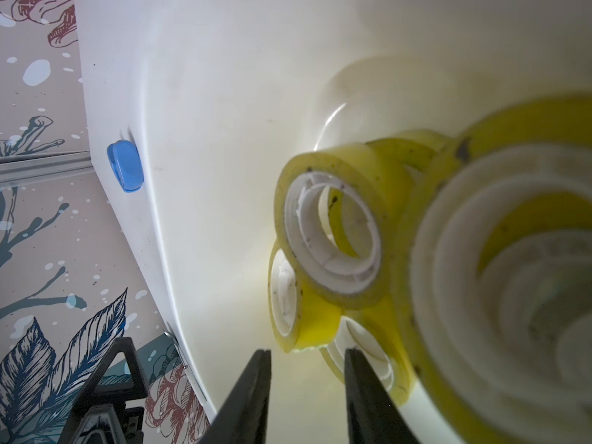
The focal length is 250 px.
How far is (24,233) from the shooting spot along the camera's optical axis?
57.9 cm

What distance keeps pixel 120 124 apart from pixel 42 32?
196mm

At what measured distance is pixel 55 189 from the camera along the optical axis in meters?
0.625

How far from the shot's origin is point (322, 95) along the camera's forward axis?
0.092 metres

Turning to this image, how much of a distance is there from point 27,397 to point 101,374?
46.3 cm

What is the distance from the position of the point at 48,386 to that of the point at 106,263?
0.816 ft

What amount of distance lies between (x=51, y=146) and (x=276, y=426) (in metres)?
0.770

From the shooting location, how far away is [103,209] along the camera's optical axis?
669 mm

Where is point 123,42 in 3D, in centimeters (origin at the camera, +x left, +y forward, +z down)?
(16.4, 24.1, -16.0)

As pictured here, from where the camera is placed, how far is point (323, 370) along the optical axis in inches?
5.23

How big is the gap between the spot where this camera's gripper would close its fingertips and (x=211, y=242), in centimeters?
7.1

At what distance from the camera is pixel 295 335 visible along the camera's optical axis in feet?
0.331

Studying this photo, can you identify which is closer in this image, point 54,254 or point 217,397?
point 217,397

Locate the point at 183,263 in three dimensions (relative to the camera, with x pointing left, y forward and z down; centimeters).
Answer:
(5.6, 12.6, 1.9)

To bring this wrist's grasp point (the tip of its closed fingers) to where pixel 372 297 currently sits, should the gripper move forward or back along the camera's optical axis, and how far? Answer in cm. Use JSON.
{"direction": "back", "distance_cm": 2.8}

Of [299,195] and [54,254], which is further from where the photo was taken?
[54,254]

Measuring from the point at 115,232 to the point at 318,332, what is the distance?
0.750m

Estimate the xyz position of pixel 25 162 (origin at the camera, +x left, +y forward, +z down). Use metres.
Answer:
(0.614, 0.586, -0.125)

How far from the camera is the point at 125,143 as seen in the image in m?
0.306

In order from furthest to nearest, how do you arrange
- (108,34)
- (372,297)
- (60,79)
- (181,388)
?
(181,388) → (60,79) → (108,34) → (372,297)

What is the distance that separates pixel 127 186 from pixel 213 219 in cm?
26.9

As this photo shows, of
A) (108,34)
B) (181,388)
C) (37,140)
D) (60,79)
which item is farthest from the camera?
(181,388)

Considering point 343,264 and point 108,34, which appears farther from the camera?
point 108,34

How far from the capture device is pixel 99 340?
1.992 ft

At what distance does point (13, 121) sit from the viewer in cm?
49.4

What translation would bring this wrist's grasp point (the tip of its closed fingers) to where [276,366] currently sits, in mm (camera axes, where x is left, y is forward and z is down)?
(14, 40, 23)

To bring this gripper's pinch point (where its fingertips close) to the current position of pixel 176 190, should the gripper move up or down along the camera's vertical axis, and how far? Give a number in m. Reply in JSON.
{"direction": "up", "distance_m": 0.063}
